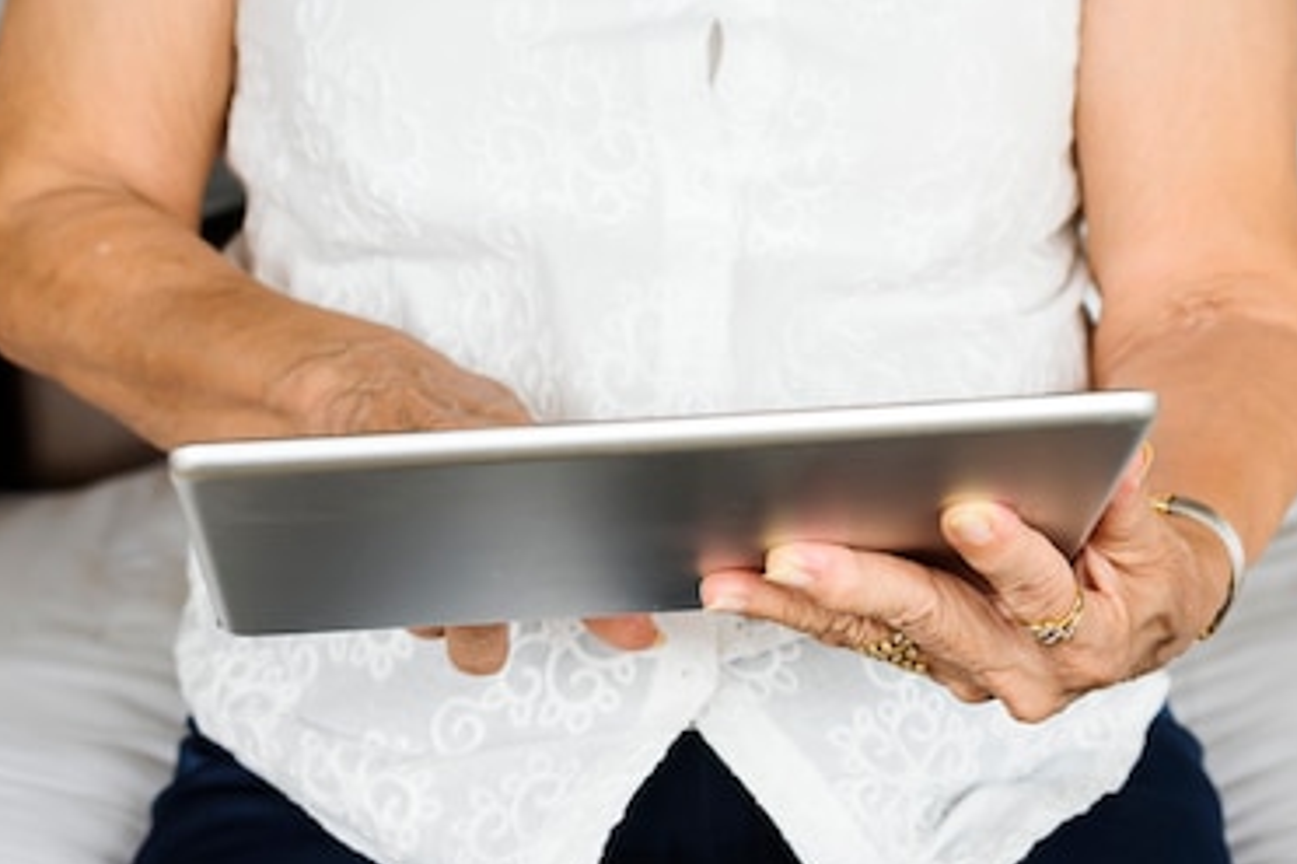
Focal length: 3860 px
the gold bracelet at pixel column 1221, row 536 / the spot at column 484, row 173 distance: 24.3 cm.
the silver tablet at pixel column 617, row 505 depth from viewpoint: 92.4 cm.
depth at the gold bracelet at pixel column 1221, row 536: 109.4 cm.
larger camera distance the spot at column 256, row 327 or the spot at column 963, row 508: The spot at column 256, row 327.
